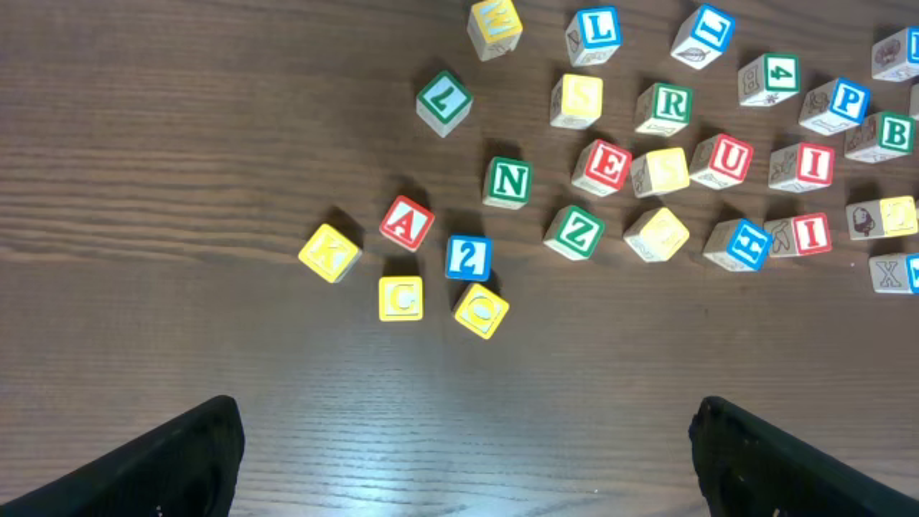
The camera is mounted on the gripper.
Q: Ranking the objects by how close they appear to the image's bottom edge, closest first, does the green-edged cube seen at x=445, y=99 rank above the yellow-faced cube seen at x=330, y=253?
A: no
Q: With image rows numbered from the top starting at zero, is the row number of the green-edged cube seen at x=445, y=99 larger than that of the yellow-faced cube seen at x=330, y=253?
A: no
